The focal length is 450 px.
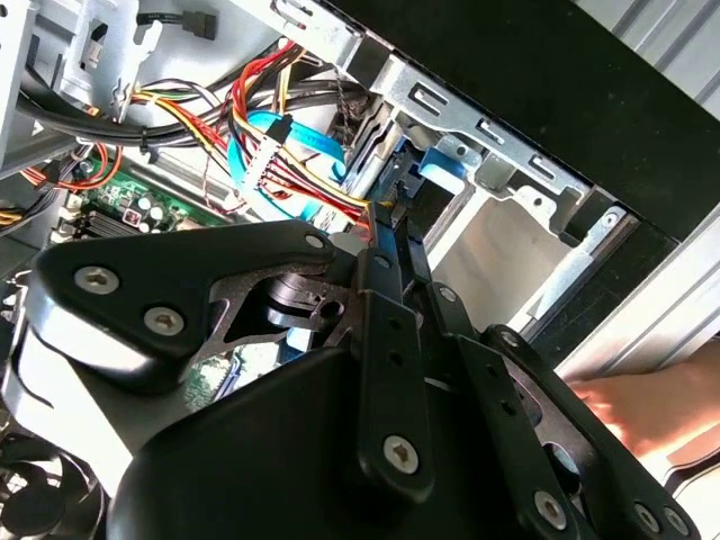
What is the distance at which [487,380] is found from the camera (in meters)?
0.090

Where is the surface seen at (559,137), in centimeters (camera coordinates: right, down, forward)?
(6.3, -4.0, 13.8)

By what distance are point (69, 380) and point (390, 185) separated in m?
0.125

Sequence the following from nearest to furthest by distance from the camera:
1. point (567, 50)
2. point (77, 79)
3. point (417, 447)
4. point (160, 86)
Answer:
1. point (417, 447)
2. point (567, 50)
3. point (77, 79)
4. point (160, 86)

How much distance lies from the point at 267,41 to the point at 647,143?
8.96 inches

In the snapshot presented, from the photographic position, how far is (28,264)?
316 mm

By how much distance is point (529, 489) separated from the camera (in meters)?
0.069

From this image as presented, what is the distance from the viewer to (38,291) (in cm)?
6.5

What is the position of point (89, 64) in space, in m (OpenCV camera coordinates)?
(-0.140, -0.105, 0.228)

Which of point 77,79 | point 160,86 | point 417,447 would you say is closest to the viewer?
point 417,447

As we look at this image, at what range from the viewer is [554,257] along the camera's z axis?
0.182 m

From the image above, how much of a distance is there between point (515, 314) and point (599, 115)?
0.080 m

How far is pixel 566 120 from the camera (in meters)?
0.135

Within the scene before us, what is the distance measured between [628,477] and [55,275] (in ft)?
0.362

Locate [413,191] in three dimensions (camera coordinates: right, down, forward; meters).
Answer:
(0.020, -0.028, 0.167)

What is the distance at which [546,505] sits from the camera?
67mm

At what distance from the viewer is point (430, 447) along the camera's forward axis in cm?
6.8

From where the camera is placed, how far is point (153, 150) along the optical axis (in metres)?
0.301

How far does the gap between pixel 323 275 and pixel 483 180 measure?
85 mm

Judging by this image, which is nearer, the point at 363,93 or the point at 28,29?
the point at 28,29

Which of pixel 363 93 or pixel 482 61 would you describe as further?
pixel 363 93

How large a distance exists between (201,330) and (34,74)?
0.575 ft

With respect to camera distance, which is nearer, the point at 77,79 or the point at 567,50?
the point at 567,50
